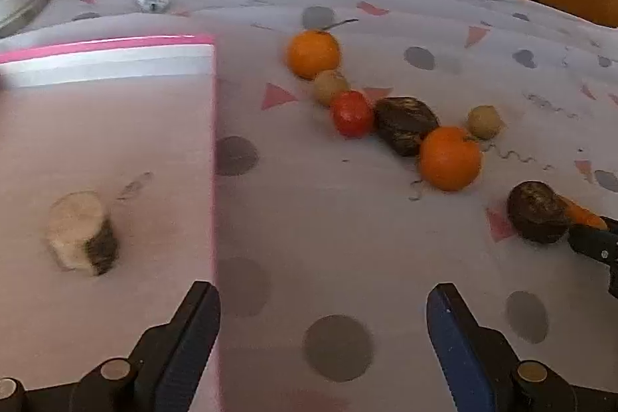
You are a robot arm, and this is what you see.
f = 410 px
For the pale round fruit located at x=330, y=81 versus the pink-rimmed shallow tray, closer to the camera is the pink-rimmed shallow tray.
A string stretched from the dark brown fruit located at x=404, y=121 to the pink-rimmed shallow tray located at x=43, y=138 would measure 23cm.
